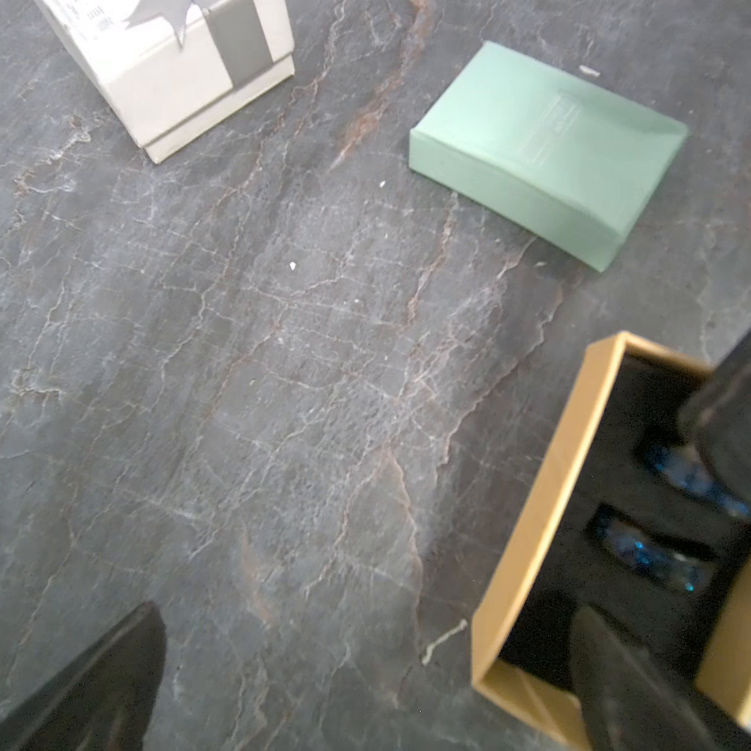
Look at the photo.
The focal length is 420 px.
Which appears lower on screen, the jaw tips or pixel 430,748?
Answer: In the picture, pixel 430,748 appears lower than the jaw tips.
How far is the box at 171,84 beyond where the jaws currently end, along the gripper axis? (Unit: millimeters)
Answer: 125mm more.
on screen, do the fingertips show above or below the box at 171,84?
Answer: The fingertips appear below the box at 171,84 in the photo.
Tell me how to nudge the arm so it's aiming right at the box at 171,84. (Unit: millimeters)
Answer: Needs 75mm left and 109mm up to point at the box at 171,84.
